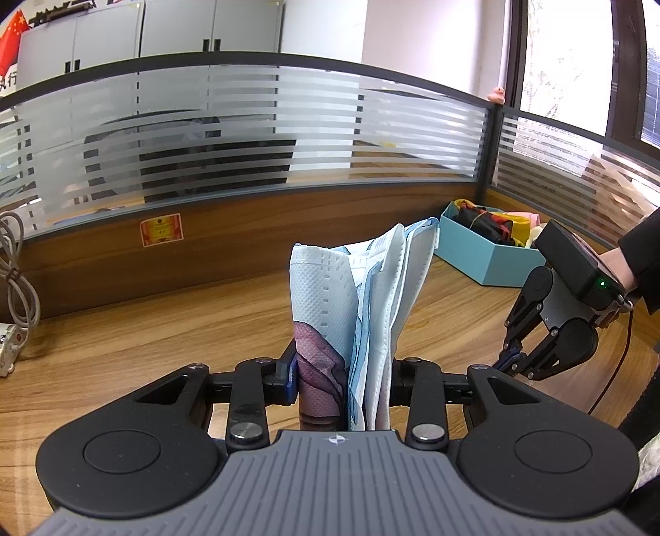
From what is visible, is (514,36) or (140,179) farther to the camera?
(514,36)

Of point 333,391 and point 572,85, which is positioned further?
point 572,85

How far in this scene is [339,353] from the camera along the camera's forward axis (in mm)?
106

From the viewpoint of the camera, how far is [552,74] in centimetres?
110.6

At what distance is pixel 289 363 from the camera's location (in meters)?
0.106

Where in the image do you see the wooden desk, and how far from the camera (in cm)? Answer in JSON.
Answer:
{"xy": [144, 338], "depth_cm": 34.3}

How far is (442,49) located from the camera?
116.5cm

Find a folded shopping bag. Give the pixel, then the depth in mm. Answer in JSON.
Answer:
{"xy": [363, 305], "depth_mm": 107}

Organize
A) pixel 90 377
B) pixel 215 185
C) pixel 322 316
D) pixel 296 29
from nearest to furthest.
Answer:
pixel 322 316, pixel 90 377, pixel 215 185, pixel 296 29

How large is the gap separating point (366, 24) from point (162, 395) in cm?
141.2

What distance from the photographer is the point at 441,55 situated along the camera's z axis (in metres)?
1.180

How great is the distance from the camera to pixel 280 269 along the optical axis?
1.705ft

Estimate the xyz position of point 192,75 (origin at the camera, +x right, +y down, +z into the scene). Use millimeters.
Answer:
(-185, -253, 308)

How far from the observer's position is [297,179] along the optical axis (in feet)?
1.548

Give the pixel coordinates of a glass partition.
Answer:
(248,136)

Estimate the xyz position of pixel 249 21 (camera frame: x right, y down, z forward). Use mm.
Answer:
(-576, -1646, 1477)

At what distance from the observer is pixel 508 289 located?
537mm

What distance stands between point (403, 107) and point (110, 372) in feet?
2.018

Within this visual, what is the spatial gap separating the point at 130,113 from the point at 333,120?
1.004ft

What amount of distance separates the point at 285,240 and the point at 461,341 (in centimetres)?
31.4
